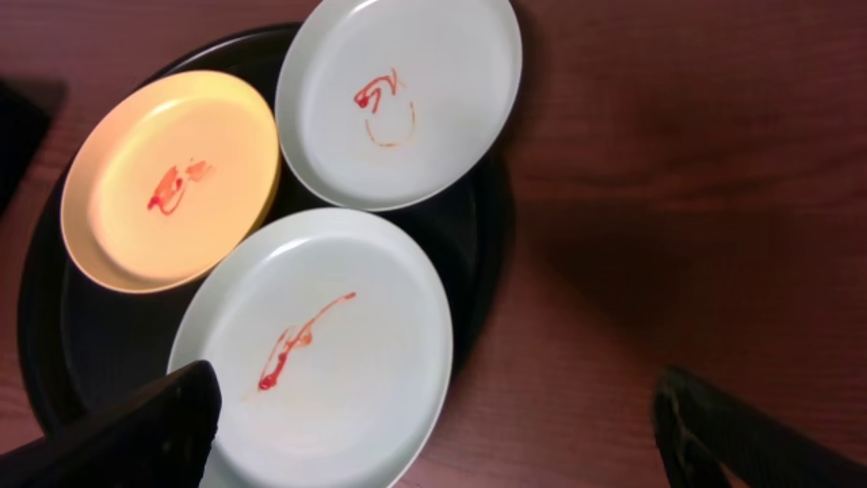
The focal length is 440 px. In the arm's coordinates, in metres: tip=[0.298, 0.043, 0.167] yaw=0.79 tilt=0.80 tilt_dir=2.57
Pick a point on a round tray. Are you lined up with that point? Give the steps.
Round tray: at (33, 354)
Spot straight below the gripper: (494, 404)
Gap right in the picture ≈ -0.326 m
Gap up in the picture ≈ 0.030 m
Picture right, in the arm's axes = (cos(yaw), sin(yaw)) = (cos(0.79), sin(0.79)) = (0.704, 0.710)
Picture up, in the arm's axes = (-sin(yaw), cos(yaw)) = (-0.710, 0.704)
Move = gap right * picture right + gap up * picture up = -0.326 * (0.704, 0.710) + 0.030 * (-0.710, 0.704) = (-0.251, -0.210) m
New position = tip + move = (0.298, 0.043) + (-0.251, -0.210) = (0.047, -0.167) m
Distance to move = sqrt((-0.251)^2 + (-0.210)^2) = 0.327 m
Lined up (within 0.02 m)? 0.327 >= 0.02, so no
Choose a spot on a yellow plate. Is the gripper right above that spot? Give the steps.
Yellow plate: at (171, 183)
Spot straight below the gripper: (494, 404)
Gap right in the picture ≈ -0.247 m
Gap up in the picture ≈ 0.163 m
Picture right, in the arm's axes = (cos(yaw), sin(yaw)) = (cos(0.79), sin(0.79)) = (0.704, 0.710)
Picture up, in the arm's axes = (-sin(yaw), cos(yaw)) = (-0.710, 0.704)
Move = gap right * picture right + gap up * picture up = -0.247 * (0.704, 0.710) + 0.163 * (-0.710, 0.704) = (-0.290, -0.061) m
New position = tip + move = (0.298, 0.043) + (-0.290, -0.061) = (0.008, -0.018) m
Distance to move = sqrt((-0.290)^2 + (-0.061)^2) = 0.296 m
Lined up (within 0.02 m)? 0.296 >= 0.02, so no
